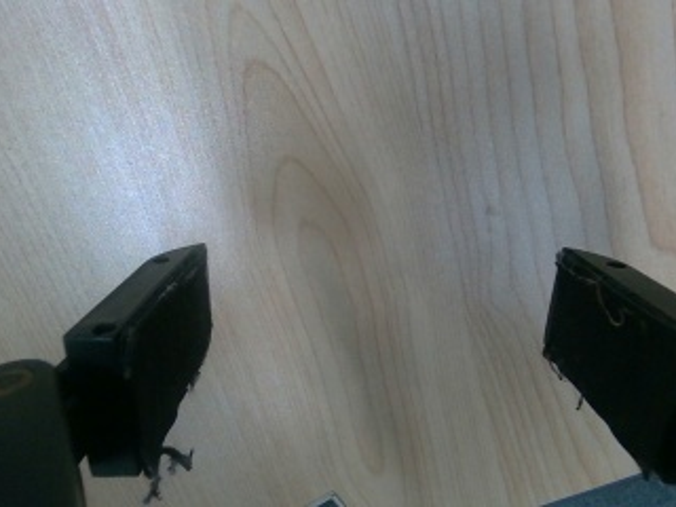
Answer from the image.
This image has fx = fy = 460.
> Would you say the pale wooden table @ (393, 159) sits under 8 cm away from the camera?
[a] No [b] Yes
a
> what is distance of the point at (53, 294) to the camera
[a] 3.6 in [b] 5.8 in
b
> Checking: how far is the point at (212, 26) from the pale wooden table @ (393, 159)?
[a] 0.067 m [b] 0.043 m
a
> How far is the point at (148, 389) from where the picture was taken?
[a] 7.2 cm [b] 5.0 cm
a
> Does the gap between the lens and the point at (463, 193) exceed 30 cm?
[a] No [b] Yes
a
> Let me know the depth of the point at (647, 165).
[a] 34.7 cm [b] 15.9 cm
b
